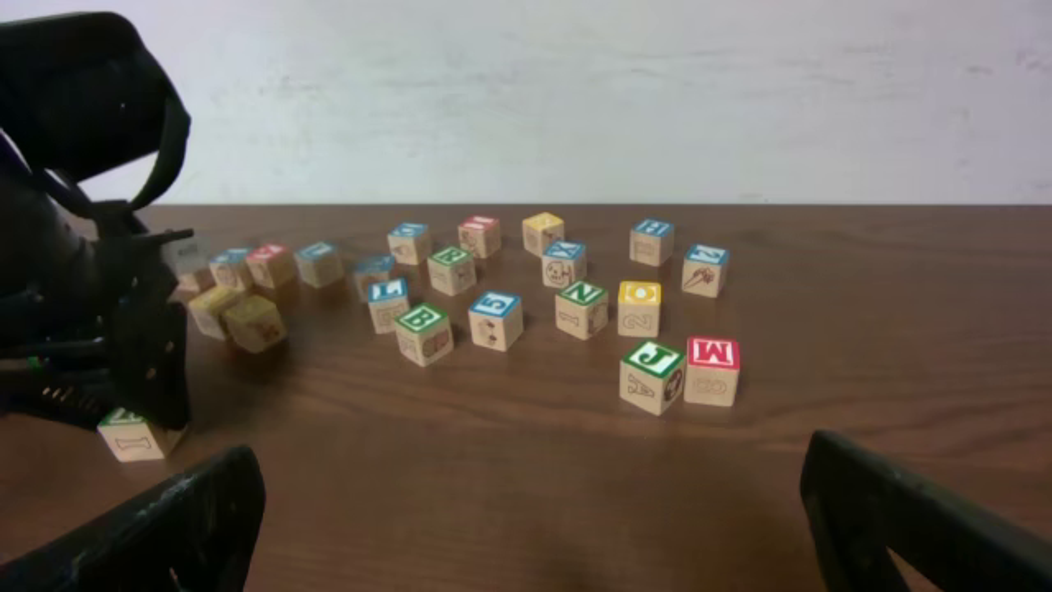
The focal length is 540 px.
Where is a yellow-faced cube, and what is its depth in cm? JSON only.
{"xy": [641, 293], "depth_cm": 39.2}
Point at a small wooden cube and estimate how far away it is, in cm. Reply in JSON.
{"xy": [651, 364], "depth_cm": 32.4}
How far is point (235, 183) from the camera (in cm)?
69.6
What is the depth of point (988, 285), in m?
0.421
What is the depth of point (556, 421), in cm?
33.2
